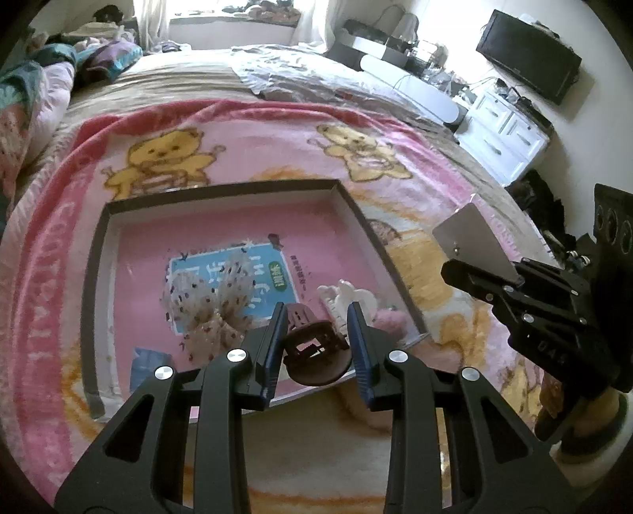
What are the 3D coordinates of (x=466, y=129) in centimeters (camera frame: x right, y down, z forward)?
(100.8, -82.2, 125.3)

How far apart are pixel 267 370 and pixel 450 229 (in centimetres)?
13.6

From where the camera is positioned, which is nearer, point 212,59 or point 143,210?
point 143,210

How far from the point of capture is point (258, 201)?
28.8cm

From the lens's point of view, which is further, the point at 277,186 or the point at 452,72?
the point at 452,72

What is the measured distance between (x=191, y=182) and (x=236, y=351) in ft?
0.94

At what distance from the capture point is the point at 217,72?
2.071 feet

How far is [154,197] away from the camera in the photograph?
8.87 inches

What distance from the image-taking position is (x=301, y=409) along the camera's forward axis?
0.18 metres

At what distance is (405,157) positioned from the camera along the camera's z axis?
0.51m

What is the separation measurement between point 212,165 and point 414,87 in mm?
1805

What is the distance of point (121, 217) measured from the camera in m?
0.21

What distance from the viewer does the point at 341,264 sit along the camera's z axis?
27.6 cm

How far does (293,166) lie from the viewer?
369mm

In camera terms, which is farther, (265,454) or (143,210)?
(143,210)

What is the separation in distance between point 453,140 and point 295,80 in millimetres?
662

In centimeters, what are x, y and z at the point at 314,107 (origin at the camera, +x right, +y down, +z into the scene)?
(-0.3, -34.6, 51.0)

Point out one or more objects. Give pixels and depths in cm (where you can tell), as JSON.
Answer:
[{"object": "pink bear-print blanket", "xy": [396, 131], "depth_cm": 60.4}, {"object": "white dresser", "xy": [503, 131], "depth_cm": 102.6}, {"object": "speckled white bow", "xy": [214, 295], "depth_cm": 18.6}, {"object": "shallow dark-rimmed box", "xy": [222, 191], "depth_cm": 26.2}, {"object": "dark screen", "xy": [530, 63]}]
